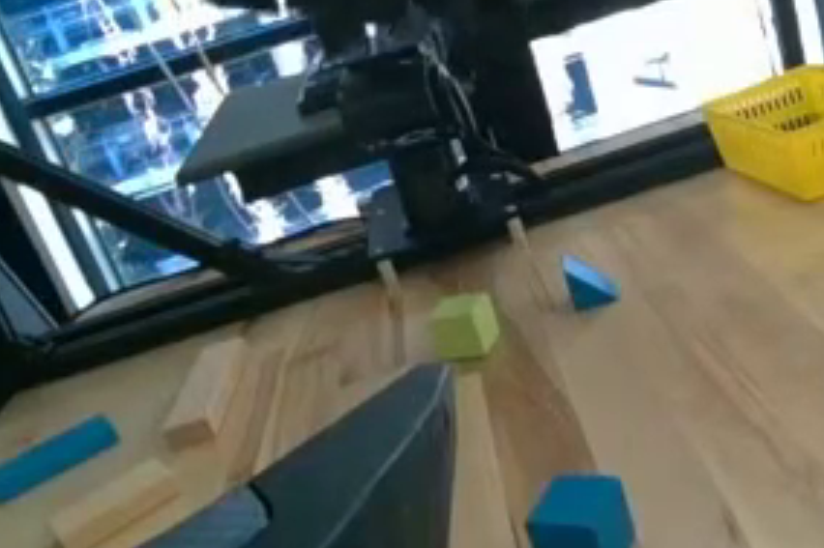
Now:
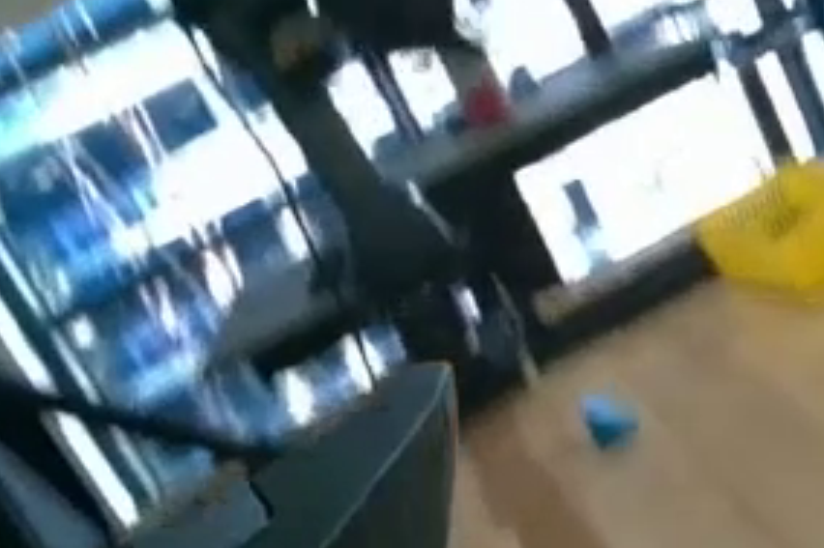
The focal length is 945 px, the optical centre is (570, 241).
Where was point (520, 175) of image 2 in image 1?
[532, 39]
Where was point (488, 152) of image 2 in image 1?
[506, 2]
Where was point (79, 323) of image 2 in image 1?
[60, 114]
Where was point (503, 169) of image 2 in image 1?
[519, 23]
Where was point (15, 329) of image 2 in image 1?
out of view
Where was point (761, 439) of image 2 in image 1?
[741, 327]
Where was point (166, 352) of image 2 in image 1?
[144, 159]
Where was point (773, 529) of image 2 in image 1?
[740, 412]
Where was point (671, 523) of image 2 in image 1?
[638, 391]
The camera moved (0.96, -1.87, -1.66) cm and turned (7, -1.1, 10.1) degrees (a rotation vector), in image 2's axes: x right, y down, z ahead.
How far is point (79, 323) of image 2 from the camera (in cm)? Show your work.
In image 1: (60, 114)
Lens distortion: small
Corrected for the turn = (60, 114) rotated by (-7, 1.1, -10.1) degrees = (81, 319)
Parallax in y = 319 − 323 = -4 px, too small to triangulate
Depth ≈ 327.3 cm
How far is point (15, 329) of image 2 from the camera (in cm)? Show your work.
In image 1: out of view, so can't triangulate
Depth ≈ 316.0 cm
